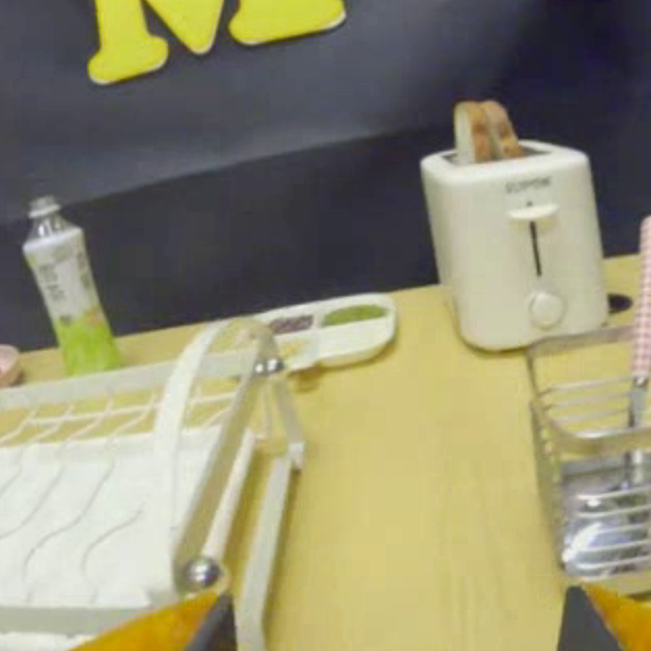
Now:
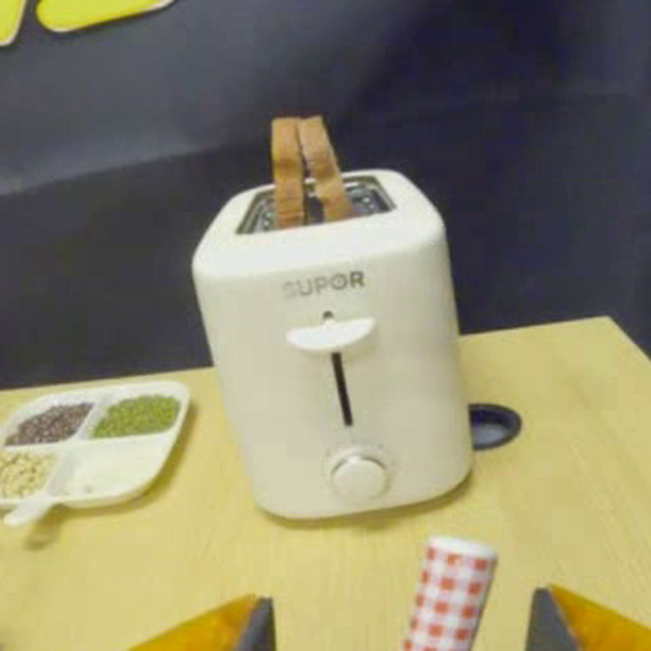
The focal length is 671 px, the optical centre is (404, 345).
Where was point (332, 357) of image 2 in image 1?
[531, 229]
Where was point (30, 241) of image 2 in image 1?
[230, 207]
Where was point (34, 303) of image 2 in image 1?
[231, 257]
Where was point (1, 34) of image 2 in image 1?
[198, 44]
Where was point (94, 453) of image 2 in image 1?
[330, 334]
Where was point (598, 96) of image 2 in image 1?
out of view
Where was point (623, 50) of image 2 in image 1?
out of view
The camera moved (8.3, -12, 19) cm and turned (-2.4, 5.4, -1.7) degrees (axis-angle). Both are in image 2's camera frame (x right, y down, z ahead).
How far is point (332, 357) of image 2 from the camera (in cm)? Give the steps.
Match in image 1: (531, 229)
Lens distortion: too large to triangulate
Depth ≈ 29.2 cm
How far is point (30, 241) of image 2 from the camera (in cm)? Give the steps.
Match in image 1: (230, 207)
Lens distortion: too large to triangulate
Depth ≈ 57.8 cm
